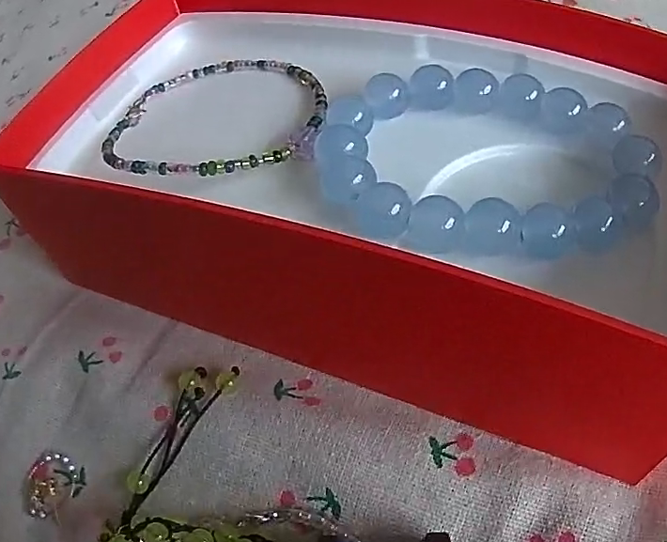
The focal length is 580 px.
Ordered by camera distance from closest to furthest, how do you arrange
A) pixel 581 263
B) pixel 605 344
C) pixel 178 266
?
pixel 605 344 → pixel 581 263 → pixel 178 266

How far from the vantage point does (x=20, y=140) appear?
5.69 inches

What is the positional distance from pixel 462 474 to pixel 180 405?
0.07 meters

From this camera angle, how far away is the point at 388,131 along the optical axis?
13.8 centimetres

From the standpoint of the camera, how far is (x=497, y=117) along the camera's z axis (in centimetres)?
13.4

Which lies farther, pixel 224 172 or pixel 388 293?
pixel 224 172

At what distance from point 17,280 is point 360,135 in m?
0.13

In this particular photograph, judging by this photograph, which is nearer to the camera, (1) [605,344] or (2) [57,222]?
(1) [605,344]

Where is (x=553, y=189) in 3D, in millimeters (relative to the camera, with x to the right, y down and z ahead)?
(48, -20, 121)

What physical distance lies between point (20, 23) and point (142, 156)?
29.3cm

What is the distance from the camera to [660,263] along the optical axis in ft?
0.33

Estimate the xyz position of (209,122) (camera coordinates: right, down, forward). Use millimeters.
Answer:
(-34, -42, 154)

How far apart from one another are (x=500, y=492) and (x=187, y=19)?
0.17 m

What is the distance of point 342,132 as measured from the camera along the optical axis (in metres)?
0.13

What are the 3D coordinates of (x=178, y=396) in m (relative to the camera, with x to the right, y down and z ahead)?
(-0.040, 0.030, 0.140)

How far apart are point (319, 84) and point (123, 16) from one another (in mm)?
73

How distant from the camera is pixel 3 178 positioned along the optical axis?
133 millimetres

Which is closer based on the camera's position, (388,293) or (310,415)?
(388,293)

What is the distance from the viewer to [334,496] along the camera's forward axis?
11.9cm

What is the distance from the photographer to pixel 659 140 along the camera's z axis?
0.12 metres

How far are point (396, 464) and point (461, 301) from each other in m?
0.05

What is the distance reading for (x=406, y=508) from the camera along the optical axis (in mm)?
114

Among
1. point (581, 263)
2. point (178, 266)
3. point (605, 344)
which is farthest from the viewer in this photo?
point (178, 266)
